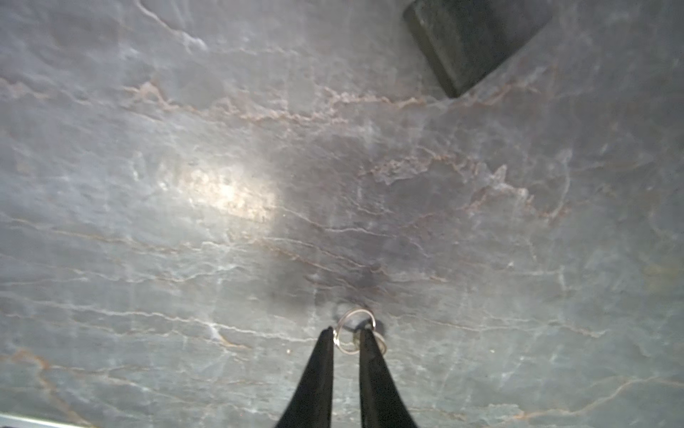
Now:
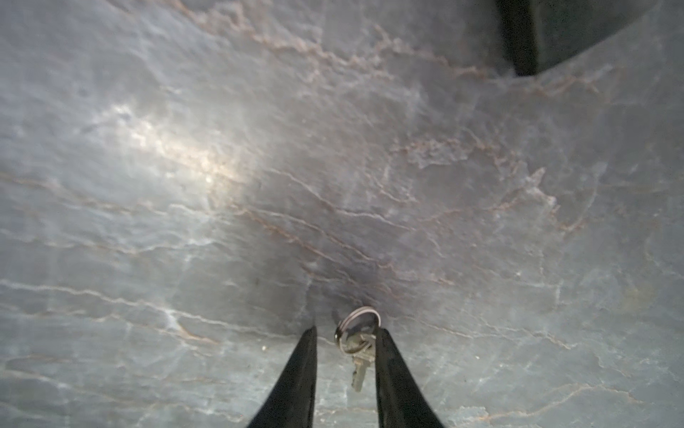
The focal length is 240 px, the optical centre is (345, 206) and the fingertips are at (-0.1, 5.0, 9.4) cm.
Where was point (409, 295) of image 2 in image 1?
[406, 295]
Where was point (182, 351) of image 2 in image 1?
[226, 357]
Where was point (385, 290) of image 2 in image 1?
[382, 292]
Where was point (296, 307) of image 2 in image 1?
[308, 314]
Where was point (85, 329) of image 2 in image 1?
[156, 343]
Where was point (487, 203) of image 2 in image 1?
[458, 204]
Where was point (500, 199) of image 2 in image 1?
[470, 198]
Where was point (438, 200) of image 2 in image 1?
[410, 208]
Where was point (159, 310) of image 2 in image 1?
[204, 324]
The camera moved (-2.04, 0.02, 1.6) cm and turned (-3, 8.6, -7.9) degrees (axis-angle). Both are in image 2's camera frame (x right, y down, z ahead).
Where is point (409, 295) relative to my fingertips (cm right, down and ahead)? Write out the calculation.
Same point in image 1: (406, 295)
Lens distortion: small
Without the rotation = (406, 295) rotated by (3, -8.6, 7.9) degrees = (357, 284)
Parallax in x = 357 - 409 = -52 px
Pixels from centre = 357 - 345 = 12 px
Depth = (focal length · move right - pixels from centre · move ahead) / parallax = (240 · (-2.04) - 12 · 1.6) / (-52) = (-489.6 - 19.2) / (-52) = -508.8 / (-52) = 9.8 cm
Right of the camera ≈ 2.6 cm
Down from the camera ≈ 3.4 cm
From the fingertips = (right, down, depth) - fingertips = (2.6, 3.4, 9.8) - (-0.1, 5.0, 9.4) = (2.7, -1.6, 0.4) cm
Between the fingers? maybe
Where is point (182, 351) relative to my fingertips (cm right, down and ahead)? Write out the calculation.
Same point in image 1: (226, 357)
Lens distortion: small
Without the rotation = (226, 357) rotated by (3, -8.6, 7.9) degrees = (161, 332)
Parallax in x = 161 - 182 = -21 px
Pixels from centre = 161 - 345 = -184 px
Depth = (focal length · move right - pixels from centre · move ahead) / parallax = (240 · (-2.04) - (-184) · 1.6) / (-21) = (-489.6 - (-294.4)) / (-21) = -195.2 / (-21) = 9.3 cm
Right of the camera ≈ -6.4 cm
Down from the camera ≈ 5.3 cm
From the fingertips = (right, down, depth) - fingertips = (-6.4, 5.3, 9.3) - (-0.1, 5.0, 9.4) = (-6.3, 0.3, -0.1) cm
Between the fingers? no
